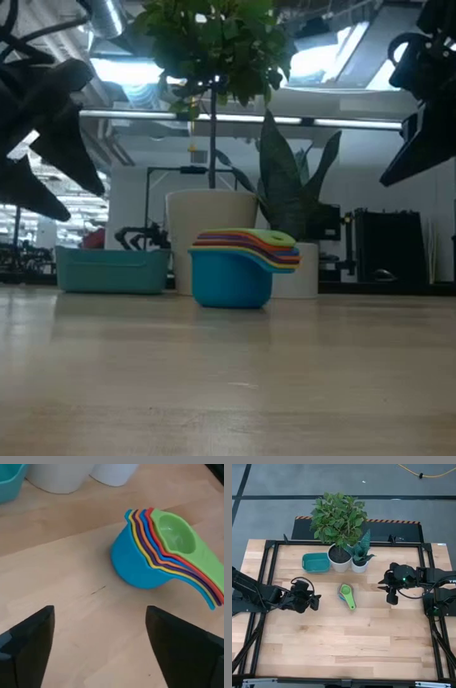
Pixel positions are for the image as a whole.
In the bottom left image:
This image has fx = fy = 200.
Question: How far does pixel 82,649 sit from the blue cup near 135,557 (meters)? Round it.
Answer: 0.11 meters.

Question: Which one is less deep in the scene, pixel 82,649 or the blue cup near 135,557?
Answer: Pixel 82,649.

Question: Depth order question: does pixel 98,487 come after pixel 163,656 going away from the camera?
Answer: Yes.

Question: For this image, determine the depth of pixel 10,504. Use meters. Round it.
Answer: 0.21 meters.

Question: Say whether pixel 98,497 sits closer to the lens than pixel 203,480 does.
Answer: Yes.

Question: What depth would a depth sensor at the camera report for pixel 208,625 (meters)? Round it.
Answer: 0.30 meters.

